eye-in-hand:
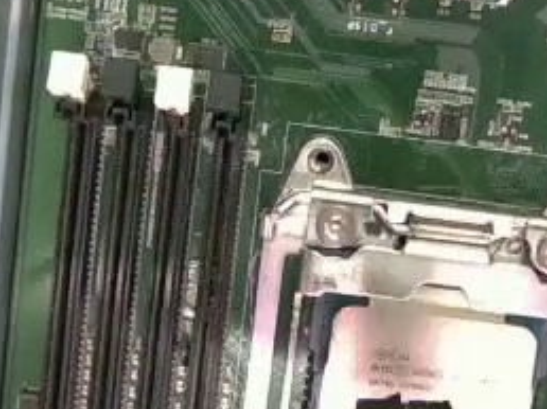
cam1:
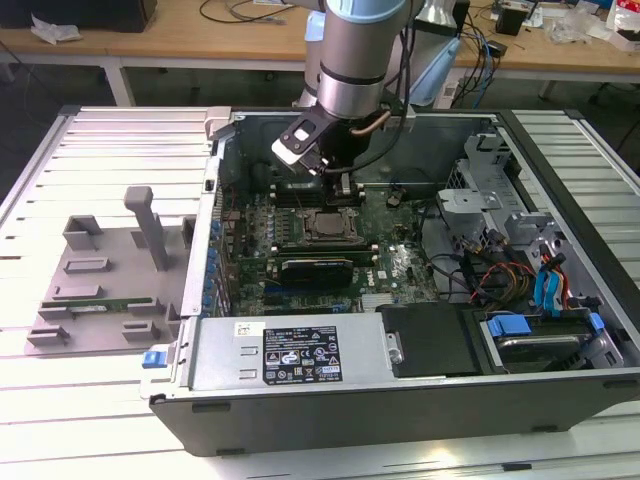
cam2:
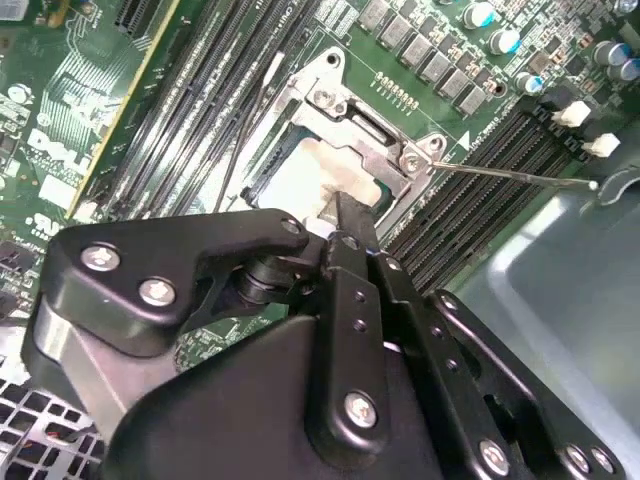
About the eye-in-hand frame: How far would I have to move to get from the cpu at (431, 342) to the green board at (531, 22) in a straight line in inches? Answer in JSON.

{"estimate_in": 2.8}

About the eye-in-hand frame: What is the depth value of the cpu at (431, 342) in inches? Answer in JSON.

{"estimate_in": 7.0}

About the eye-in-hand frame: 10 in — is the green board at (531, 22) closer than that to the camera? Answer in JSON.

{"estimate": true}

